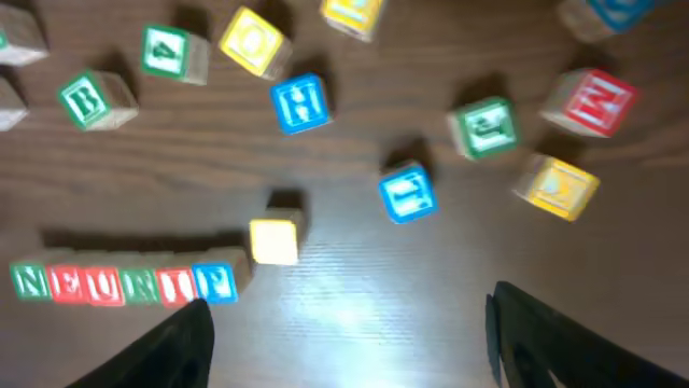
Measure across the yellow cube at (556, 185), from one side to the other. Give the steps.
Physical size ~ 3.0 cm
Opposite edges: (545, 209), (568, 164)
Size in pixels = sqrt((568 - 545)**2 + (209 - 164)**2) = 51 px
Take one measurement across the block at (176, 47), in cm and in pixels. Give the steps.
Physical size ~ 3.0 cm
Opposite edges: (171, 77), (180, 29)
Size in pixels = sqrt((180 - 171)**2 + (77 - 29)**2) = 49 px
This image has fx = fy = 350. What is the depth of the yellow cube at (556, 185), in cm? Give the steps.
Depth = focal length * physical size / size in pixels = 350 * 3.0 / 51 = 20.6 cm
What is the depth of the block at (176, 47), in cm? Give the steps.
Depth = focal length * physical size / size in pixels = 350 * 3.0 / 49 = 21.4 cm
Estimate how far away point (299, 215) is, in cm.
26.1
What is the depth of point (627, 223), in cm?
24.4
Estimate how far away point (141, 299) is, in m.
0.264
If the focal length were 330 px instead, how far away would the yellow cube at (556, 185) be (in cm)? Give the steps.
Depth = focal length * physical size / size in pixels = 330 * 3.0 / 51 = 19.4 cm
